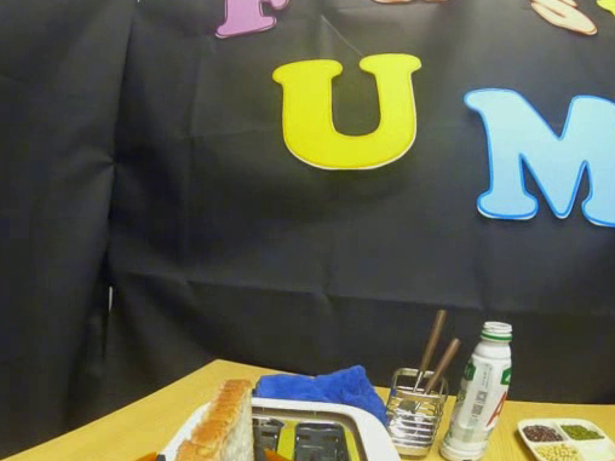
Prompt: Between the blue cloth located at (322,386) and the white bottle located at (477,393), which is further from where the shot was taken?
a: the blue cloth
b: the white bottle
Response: a

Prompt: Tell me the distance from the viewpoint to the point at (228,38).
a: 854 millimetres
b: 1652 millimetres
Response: a

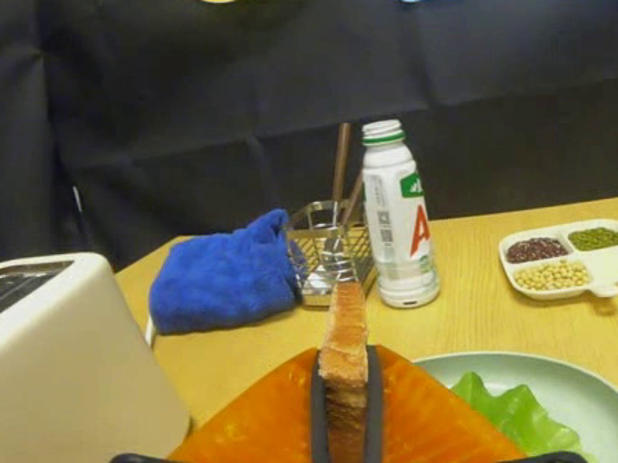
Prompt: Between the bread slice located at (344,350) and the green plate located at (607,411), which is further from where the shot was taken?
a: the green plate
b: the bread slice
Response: a

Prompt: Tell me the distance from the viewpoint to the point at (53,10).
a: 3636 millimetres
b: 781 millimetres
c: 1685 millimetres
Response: b

